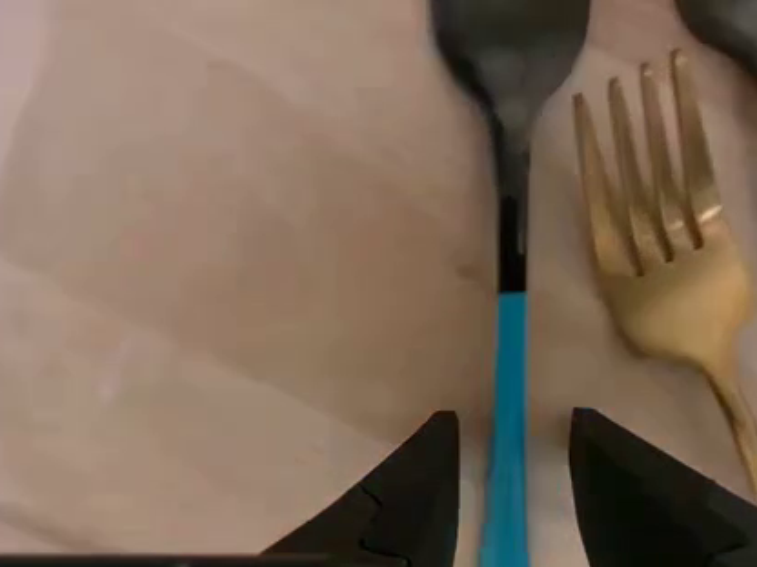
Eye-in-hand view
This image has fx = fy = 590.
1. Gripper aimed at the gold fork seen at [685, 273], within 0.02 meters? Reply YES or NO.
NO.
